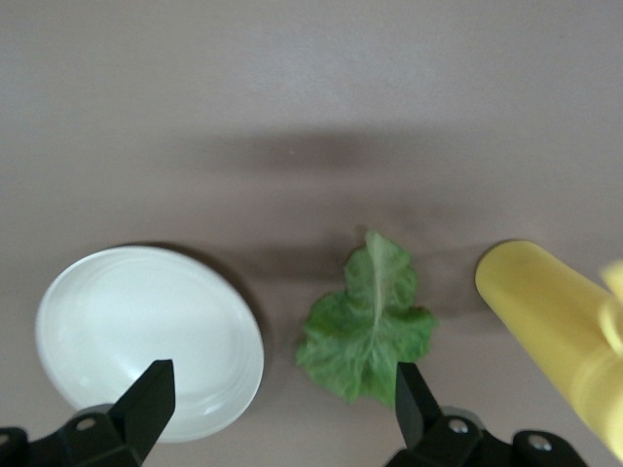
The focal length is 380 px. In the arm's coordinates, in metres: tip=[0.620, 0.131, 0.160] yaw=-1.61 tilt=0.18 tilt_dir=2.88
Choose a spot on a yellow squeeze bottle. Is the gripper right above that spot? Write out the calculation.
Yellow squeeze bottle: pixel (563, 318)
Going straight down, the gripper lands at: (306, 250)
Error right in the picture ≈ 0.155 m
Error up in the picture ≈ -0.008 m
Picture right, in the arm's axes = (cos(yaw), sin(yaw)) = (cos(-1.61), sin(-1.61)) = (-0.039, -0.999)
Picture up, in the arm's axes = (-sin(yaw), cos(yaw)) = (0.999, -0.039)
Move = error right * picture right + error up * picture up = 0.155 * (-0.039, -0.999) + (-0.008) * (0.999, -0.039) = (-0.014, -0.155) m
New position = tip + move = (0.620, 0.131) + (-0.014, -0.155) = (0.606, -0.024) m
Distance to move = sqrt((-0.014)^2 + (-0.155)^2) = 0.156 m
Lined up (within 0.02 m)? 0.156 >= 0.02, so no
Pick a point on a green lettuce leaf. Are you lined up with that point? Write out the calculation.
Green lettuce leaf: pixel (362, 330)
Going straight down, the gripper lands at: (306, 250)
Error right in the picture ≈ 0.048 m
Error up in the picture ≈ -0.067 m
Picture right, in the arm's axes = (cos(yaw), sin(yaw)) = (cos(-1.61), sin(-1.61)) = (-0.039, -0.999)
Picture up, in the arm's axes = (-sin(yaw), cos(yaw)) = (0.999, -0.039)
Move = error right * picture right + error up * picture up = 0.048 * (-0.039, -0.999) + (-0.067) * (0.999, -0.039) = (-0.069, -0.045) m
New position = tip + move = (0.620, 0.131) + (-0.069, -0.045) = (0.551, 0.086) m
Distance to move = sqrt((-0.069)^2 + (-0.045)^2) = 0.082 m
Lined up (within 0.02 m)? 0.082 >= 0.02, so no
